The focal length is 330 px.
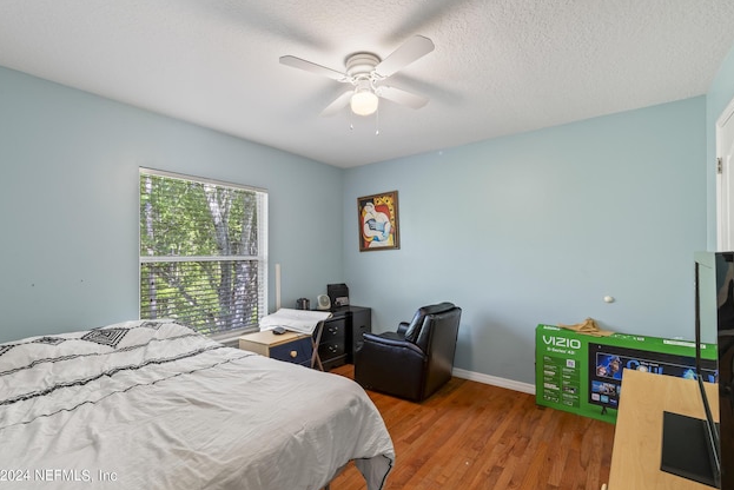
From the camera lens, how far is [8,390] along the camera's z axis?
1.56 metres

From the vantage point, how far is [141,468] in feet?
3.40

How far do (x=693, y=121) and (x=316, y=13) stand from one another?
113 inches

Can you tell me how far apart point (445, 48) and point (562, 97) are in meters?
1.19

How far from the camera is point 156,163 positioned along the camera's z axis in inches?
108

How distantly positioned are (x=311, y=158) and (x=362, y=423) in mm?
3272

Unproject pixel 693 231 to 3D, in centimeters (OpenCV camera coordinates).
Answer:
(248, -10, 251)

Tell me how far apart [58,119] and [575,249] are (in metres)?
4.19

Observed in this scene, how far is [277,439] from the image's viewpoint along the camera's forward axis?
125 cm

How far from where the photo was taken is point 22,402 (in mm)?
1475

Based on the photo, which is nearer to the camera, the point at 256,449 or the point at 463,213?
the point at 256,449

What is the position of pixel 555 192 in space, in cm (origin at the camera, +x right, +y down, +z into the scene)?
(177, -49, 309)

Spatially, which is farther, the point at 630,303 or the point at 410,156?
the point at 410,156

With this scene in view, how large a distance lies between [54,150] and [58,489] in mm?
2258

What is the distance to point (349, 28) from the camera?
1710mm

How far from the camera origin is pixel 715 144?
2.19 metres

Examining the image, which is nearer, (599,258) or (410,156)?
(599,258)

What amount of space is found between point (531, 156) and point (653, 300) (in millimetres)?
1590

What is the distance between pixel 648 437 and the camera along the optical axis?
3.61ft

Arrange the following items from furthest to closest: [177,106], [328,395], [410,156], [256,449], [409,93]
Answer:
[410,156]
[177,106]
[409,93]
[328,395]
[256,449]

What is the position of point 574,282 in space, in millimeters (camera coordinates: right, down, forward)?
(1882, 336, 2987)

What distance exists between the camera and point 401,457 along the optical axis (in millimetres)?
2194

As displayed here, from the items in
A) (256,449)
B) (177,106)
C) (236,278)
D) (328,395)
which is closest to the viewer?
(256,449)
